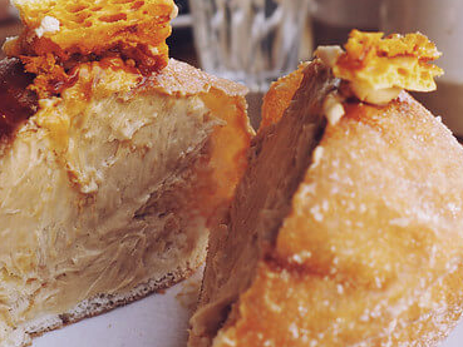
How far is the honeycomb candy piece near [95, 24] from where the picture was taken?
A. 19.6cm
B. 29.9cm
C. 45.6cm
B. 29.9cm
